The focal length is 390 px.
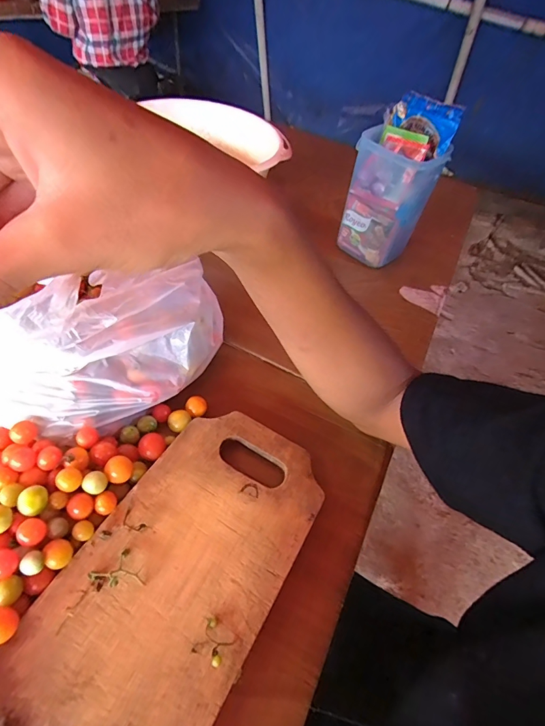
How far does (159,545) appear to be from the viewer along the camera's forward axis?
287 mm

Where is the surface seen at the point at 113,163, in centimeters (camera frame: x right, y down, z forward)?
(-5.2, -6.5, 12.7)

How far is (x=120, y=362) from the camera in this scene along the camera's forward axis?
0.333m

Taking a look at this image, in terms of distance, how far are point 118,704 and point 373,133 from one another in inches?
23.49

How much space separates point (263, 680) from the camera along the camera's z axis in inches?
10.12

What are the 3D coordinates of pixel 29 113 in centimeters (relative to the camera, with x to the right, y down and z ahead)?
(-7.3, -7.5, 11.7)

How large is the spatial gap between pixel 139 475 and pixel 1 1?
1.763 meters

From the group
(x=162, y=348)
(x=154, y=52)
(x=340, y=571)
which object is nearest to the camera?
(x=340, y=571)

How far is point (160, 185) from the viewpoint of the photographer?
13.3 cm

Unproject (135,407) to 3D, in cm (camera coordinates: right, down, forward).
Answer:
(-12.0, 3.9, 34.1)

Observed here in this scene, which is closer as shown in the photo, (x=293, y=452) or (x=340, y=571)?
(x=340, y=571)

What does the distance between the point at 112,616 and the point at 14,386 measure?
188 mm

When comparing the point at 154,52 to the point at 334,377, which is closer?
the point at 334,377

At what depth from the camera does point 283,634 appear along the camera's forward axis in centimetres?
27.3

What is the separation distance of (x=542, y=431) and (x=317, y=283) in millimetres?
158

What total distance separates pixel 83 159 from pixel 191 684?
0.287 meters

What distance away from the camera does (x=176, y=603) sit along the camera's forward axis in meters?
0.265

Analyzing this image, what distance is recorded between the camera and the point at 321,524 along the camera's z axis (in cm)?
32.2

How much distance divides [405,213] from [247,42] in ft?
7.191

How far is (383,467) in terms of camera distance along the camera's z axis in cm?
36.5

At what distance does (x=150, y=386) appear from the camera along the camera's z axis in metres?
0.341

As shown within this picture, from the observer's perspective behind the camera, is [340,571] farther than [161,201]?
Yes

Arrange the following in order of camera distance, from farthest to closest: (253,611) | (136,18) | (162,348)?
(136,18) > (162,348) > (253,611)
